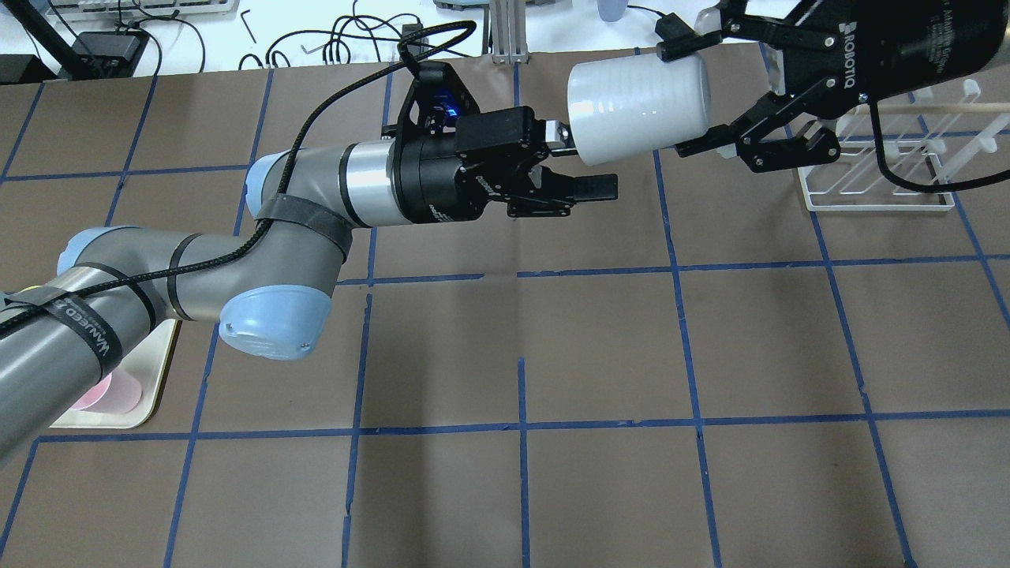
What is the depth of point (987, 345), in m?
0.800
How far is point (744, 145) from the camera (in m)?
0.376
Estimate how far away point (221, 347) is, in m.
0.863
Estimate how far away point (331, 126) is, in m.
1.035
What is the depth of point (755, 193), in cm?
91.7
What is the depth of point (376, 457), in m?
0.777
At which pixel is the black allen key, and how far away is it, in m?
(242, 15), 1.290 m
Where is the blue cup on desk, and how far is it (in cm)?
(611, 11), 119.0 cm
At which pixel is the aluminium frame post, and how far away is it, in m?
(509, 21), 0.979 m
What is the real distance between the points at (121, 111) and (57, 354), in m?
0.944
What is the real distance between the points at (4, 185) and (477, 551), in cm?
108.3
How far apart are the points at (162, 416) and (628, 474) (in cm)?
68.7
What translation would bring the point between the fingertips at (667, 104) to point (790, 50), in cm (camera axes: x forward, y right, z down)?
-3.2, 6.7, -2.4
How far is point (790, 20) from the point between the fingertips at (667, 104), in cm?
8.5
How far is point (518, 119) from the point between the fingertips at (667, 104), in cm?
10.2
